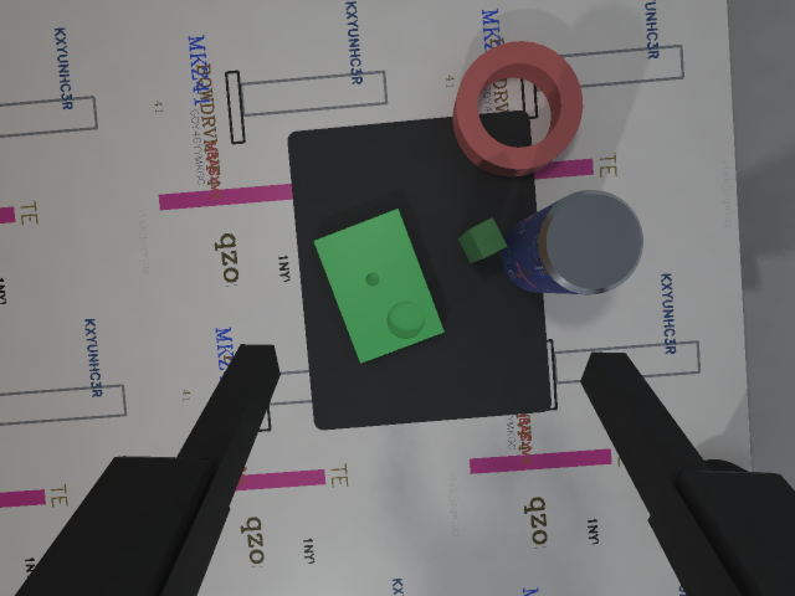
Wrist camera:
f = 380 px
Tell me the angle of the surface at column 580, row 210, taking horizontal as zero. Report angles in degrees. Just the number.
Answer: 0
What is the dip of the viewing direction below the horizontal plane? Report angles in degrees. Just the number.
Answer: 88
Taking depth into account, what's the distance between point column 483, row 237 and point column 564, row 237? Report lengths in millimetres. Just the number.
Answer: 66
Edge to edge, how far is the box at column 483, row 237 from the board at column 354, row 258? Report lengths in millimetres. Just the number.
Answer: 45
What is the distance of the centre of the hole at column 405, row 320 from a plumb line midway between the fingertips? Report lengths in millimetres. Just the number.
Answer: 9
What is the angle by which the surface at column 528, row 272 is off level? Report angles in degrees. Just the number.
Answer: 90
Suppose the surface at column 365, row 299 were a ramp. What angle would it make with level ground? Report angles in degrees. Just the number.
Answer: 0
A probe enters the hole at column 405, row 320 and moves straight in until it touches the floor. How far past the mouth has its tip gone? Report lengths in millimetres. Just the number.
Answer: 5
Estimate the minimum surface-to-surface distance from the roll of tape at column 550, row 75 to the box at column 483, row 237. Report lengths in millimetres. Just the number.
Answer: 55
